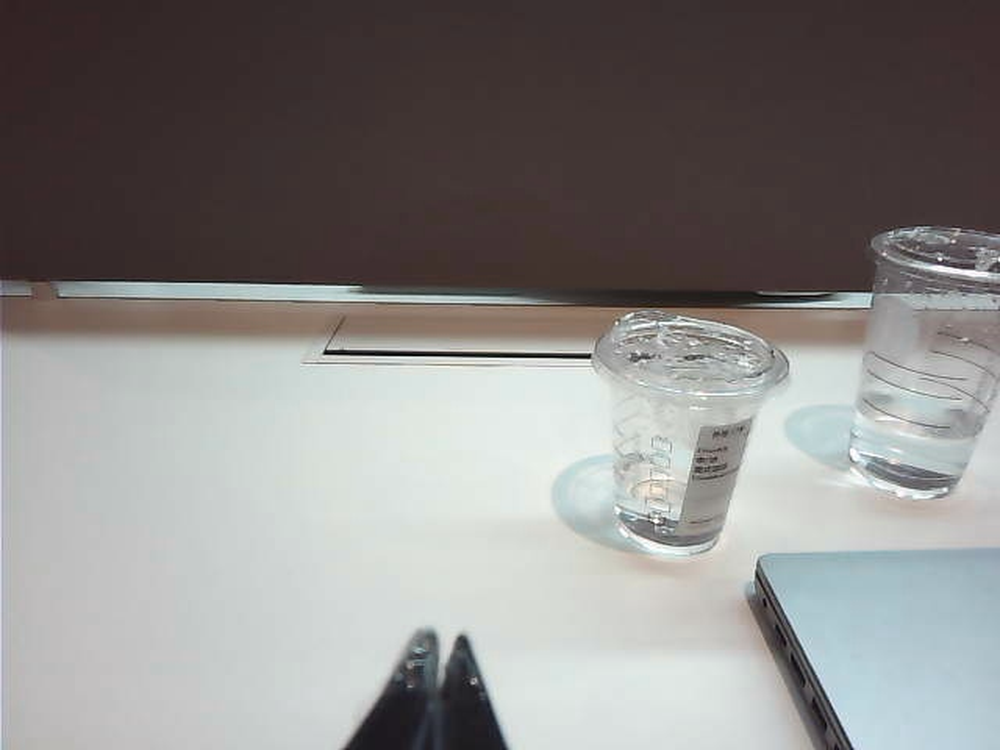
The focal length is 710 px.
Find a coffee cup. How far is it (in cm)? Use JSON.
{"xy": [689, 430], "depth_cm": 33.9}
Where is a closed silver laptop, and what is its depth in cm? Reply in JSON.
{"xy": [899, 633], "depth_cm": 30.3}
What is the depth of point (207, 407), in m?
0.528
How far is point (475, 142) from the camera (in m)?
0.661
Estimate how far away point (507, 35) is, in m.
0.618
